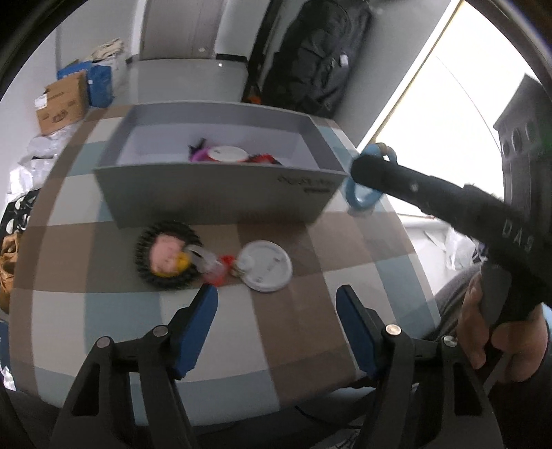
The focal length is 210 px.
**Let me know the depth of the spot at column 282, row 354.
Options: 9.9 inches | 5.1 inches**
5.1 inches

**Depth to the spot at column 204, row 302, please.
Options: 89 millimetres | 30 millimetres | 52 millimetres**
89 millimetres

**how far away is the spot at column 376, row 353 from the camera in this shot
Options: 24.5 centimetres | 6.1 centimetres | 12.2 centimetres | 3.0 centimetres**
6.1 centimetres

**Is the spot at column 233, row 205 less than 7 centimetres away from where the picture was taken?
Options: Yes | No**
No

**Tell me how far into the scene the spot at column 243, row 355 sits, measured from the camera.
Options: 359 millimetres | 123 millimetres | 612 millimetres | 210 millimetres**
123 millimetres

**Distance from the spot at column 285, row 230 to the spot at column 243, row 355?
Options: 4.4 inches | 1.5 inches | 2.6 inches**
4.4 inches

